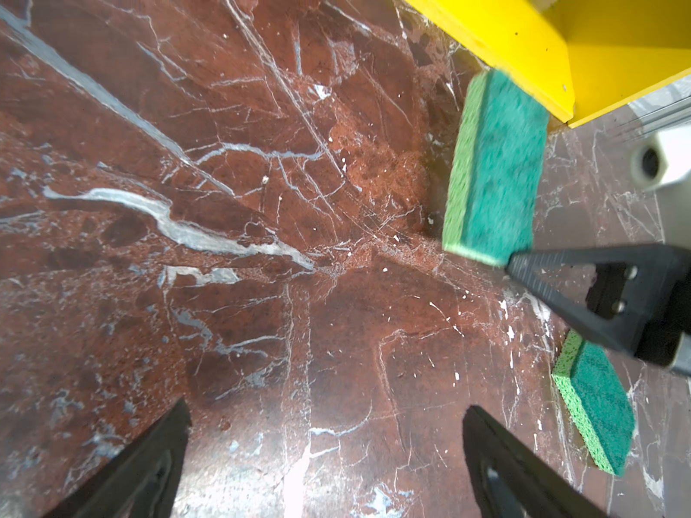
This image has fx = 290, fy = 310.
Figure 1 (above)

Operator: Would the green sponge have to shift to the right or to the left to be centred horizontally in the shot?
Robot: Left
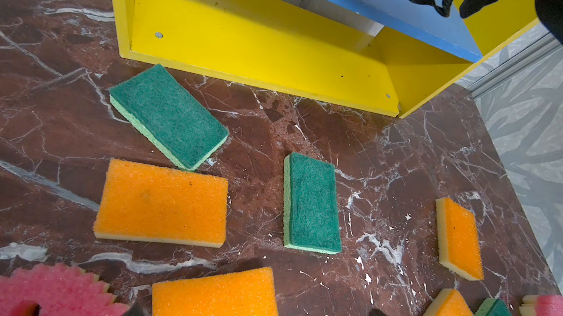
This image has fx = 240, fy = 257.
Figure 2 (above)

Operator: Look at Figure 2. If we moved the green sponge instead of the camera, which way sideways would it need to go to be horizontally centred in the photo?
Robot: Right
